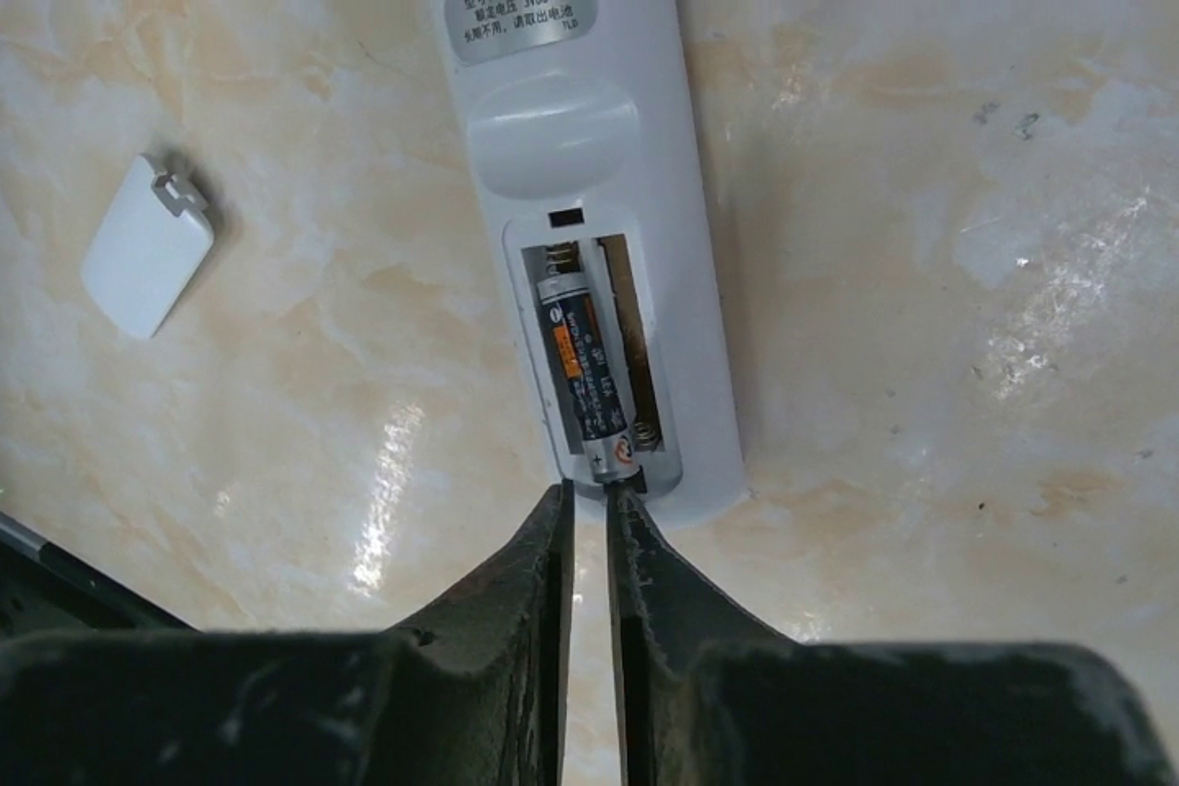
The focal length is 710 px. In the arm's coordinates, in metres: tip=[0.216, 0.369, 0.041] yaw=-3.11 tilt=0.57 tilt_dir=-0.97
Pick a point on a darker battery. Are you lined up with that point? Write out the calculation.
Darker battery: at (587, 369)
Where the gripper would land: (594, 489)
Error right in the picture ≈ -0.001 m
Error up in the picture ≈ 0.028 m
Picture right, in the arm's axes = (cos(yaw), sin(yaw)) = (cos(-3.11), sin(-3.11)) = (-1.000, -0.032)
Picture up, in the arm's axes = (-sin(yaw), cos(yaw)) = (0.032, -1.000)
Move = error right * picture right + error up * picture up = -0.001 * (-1.000, -0.032) + 0.028 * (0.032, -1.000) = (0.002, -0.028) m
Target = tip + move = (0.216, 0.369) + (0.002, -0.028) = (0.218, 0.341) m
Length of the move = sqrt(0.002^2 + (-0.028)^2) = 0.028 m
Lined up (within 0.02 m)? 0.028 >= 0.02, so no
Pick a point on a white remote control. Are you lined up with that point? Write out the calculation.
White remote control: at (603, 148)
Where the gripper would land: (594, 489)
Error right in the picture ≈ 0.003 m
Error up in the picture ≈ 0.069 m
Picture right, in the arm's axes = (cos(yaw), sin(yaw)) = (cos(-3.11), sin(-3.11)) = (-1.000, -0.032)
Picture up, in the arm's axes = (-sin(yaw), cos(yaw)) = (0.032, -1.000)
Move = error right * picture right + error up * picture up = 0.003 * (-1.000, -0.032) + 0.069 * (0.032, -1.000) = (-0.001, -0.069) m
Target = tip + move = (0.216, 0.369) + (-0.001, -0.069) = (0.215, 0.300) m
Length of the move = sqrt((-0.001)^2 + (-0.069)^2) = 0.069 m
Lined up (within 0.02 m)? 0.069 >= 0.02, so no
